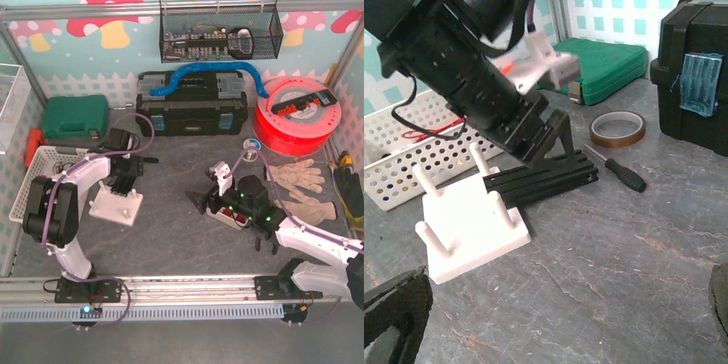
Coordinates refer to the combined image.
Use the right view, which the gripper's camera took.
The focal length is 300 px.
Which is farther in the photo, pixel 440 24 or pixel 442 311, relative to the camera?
pixel 442 311

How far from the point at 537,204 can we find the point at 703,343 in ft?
0.794

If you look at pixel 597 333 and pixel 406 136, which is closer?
pixel 597 333

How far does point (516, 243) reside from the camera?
1.149 ft

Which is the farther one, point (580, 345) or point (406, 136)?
point (406, 136)

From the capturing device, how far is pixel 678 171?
1.279ft

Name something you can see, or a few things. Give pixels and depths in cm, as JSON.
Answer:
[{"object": "tape roll", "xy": [618, 129], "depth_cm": 49.5}]

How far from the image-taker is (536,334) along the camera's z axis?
0.274 metres

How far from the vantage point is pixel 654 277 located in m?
0.288

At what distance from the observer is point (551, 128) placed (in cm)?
29.6

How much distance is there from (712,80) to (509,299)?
0.332 meters

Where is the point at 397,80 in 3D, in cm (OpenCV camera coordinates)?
(-30.0, -20.5, 60.5)

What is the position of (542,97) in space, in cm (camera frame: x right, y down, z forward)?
(-0.3, -8.4, 29.2)

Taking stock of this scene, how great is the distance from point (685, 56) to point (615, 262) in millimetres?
254

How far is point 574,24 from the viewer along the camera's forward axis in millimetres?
742

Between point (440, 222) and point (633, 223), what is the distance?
0.250 metres

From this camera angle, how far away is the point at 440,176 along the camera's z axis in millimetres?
480

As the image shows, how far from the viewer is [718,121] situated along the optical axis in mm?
360
